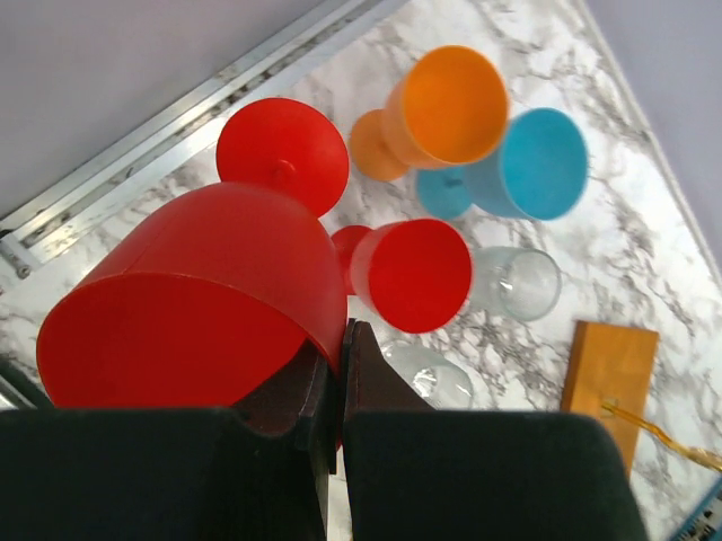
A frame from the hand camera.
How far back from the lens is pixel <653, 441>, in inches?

24.6

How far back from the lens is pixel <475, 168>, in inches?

14.1

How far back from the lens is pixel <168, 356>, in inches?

5.9

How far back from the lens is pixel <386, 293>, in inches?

12.5

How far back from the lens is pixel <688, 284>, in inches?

24.2

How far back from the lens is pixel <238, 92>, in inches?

17.3

